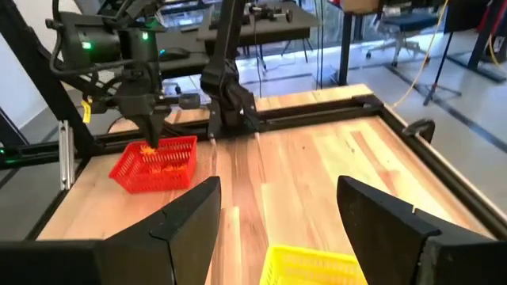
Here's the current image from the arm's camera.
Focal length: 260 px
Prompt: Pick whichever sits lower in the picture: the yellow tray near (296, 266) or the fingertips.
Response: In the picture, the yellow tray near (296, 266) appears lower than the fingertips.

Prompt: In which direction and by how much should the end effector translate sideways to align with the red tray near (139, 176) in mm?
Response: To line the gripper up with the red tray near (139, 176), it needs to move 232 millimetres to the left.

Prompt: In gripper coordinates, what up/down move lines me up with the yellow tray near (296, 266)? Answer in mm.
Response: The TCP, moving up or down in the gripper's own frame to center on the yellow tray near (296, 266), needs to go 211 millimetres down.

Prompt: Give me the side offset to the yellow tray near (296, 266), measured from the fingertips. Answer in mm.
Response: For the fingers to line up with the yellow tray near (296, 266), the hand should shift 39 millimetres to the right.

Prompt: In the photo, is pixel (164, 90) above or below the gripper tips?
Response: In the photo, pixel (164, 90) is above the gripper tips.

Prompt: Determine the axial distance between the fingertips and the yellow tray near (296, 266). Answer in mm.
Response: Along the tool axis, the yellow tray near (296, 266) sits beyond the tool tip by 157 millimetres.

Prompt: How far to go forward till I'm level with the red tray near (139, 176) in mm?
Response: Ignoring sideways offset, the red tray near (139, 176) is ahead of the fingertips along the approach axis by 326 millimetres.

